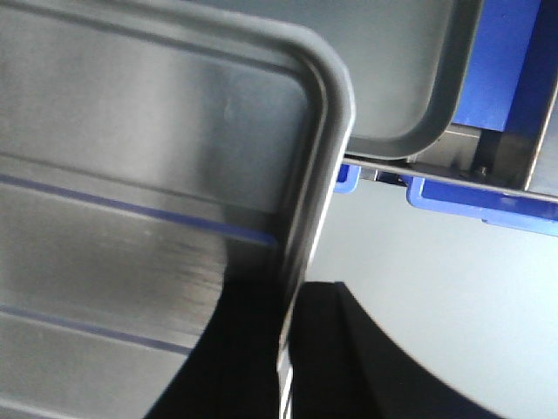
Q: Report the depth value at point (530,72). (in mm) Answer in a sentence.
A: The range from the camera to point (530,72) is 267 millimetres.
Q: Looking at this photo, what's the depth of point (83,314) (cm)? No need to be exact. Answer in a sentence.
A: From the lens, point (83,314) is about 13 centimetres away.
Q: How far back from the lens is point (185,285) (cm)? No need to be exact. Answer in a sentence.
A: From where the picture was taken, point (185,285) is about 12 centimetres away.
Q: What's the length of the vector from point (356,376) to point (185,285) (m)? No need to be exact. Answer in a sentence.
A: Taking depth into account, point (356,376) and point (185,285) are 0.06 metres apart.
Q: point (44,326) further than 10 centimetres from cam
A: yes
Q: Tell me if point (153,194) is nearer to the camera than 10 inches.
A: yes
